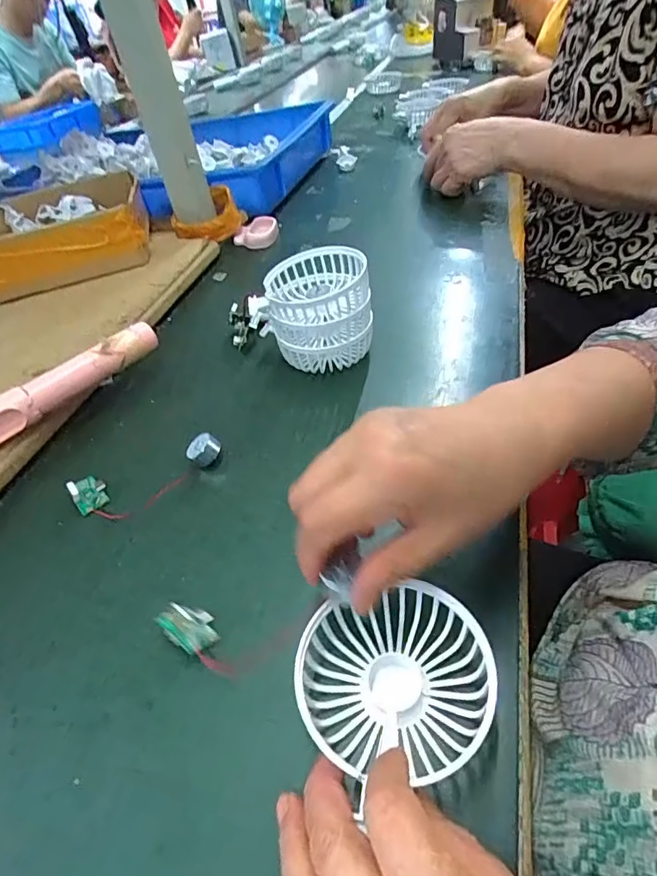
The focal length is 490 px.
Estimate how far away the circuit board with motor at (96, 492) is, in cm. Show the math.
Opposite edges: (74, 506), (222, 452)
Real size ≈ 11.6 cm
Size in pixels = sqrt((222 - 74)^2 + (506 - 452)^2) = 158 px
Distance from the camera = focal length * real size / size in pixels = 490 * 11.6 / 158 = 36.0 cm
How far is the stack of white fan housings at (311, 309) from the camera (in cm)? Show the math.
Opposite edges: (313, 248), (313, 374)
Real size ≈ 11.6 cm
Size in pixels = 374 - 248 = 126 px
Distance from the camera = focal length * real size / size in pixels = 490 * 11.6 / 126 = 45.1 cm
